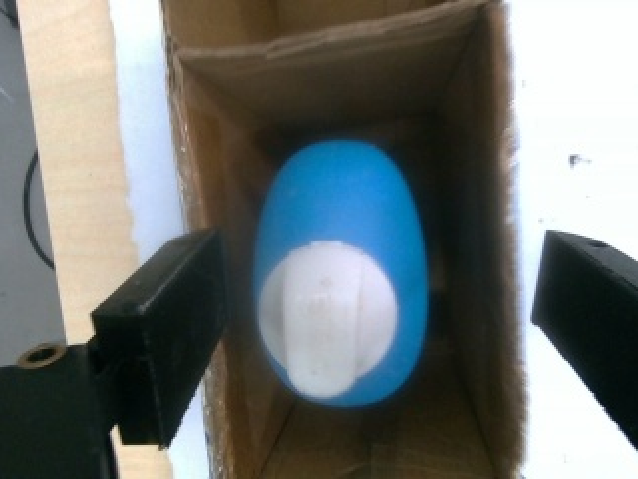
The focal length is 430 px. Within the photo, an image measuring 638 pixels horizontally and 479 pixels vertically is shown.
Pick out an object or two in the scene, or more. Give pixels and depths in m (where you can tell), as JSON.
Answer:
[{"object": "white cap", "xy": [327, 320]}, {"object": "blue bottle", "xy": [339, 210], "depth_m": 0.113}]

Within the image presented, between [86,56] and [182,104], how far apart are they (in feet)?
0.853

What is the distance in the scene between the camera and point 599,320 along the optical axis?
8.1cm

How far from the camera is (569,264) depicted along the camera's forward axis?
3.52 inches

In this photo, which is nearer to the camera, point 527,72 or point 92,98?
point 527,72

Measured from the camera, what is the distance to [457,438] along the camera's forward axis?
15.2cm

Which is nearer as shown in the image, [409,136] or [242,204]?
[242,204]

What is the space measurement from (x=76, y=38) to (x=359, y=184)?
32.0cm

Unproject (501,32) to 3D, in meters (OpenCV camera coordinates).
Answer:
(0.052, -0.059, 0.121)

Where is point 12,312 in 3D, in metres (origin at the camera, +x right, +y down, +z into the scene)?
(-0.791, 0.189, 1.150)

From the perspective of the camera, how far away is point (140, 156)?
323 millimetres

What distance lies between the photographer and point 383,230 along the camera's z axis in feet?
0.372

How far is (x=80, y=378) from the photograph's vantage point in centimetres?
6.3

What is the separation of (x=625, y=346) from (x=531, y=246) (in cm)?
21.6

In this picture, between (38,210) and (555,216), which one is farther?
(38,210)

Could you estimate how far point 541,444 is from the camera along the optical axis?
0.279m

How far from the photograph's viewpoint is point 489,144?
0.125 metres

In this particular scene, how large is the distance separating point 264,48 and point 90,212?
0.889 feet
